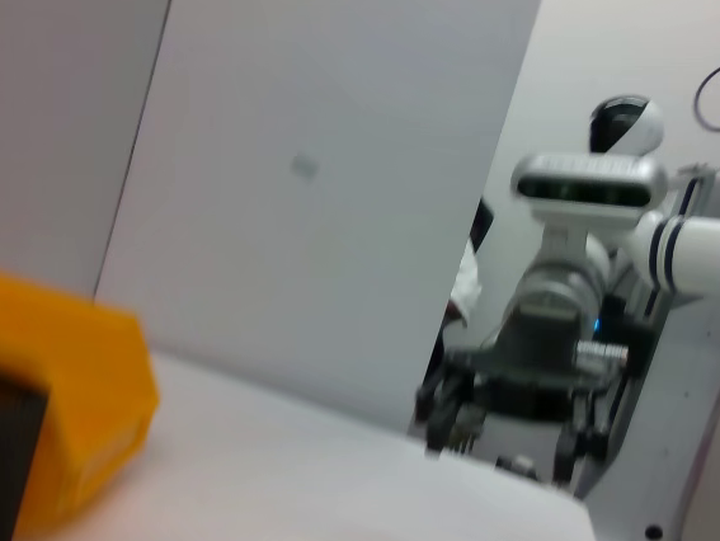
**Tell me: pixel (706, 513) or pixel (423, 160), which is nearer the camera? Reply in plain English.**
Looking at pixel (706, 513) and pixel (423, 160), the camera sits closer to pixel (423, 160).

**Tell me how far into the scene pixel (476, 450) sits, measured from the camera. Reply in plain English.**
Pixel (476, 450) has a depth from the camera of 2.50 m.

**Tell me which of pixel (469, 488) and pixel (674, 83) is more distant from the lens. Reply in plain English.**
In this photo, of pixel (469, 488) and pixel (674, 83), the more distant one is pixel (674, 83).

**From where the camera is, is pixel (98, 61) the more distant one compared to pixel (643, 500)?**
no

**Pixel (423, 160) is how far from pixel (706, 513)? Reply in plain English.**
The distance of pixel (706, 513) from pixel (423, 160) is about 2.65 m.

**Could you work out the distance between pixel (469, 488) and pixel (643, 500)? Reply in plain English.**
Measured in 3D, the distance from pixel (469, 488) to pixel (643, 500) is 1.56 m.

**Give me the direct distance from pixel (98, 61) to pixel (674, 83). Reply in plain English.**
In the real scene, pixel (98, 61) and pixel (674, 83) are separated by 2.29 m, point to point.

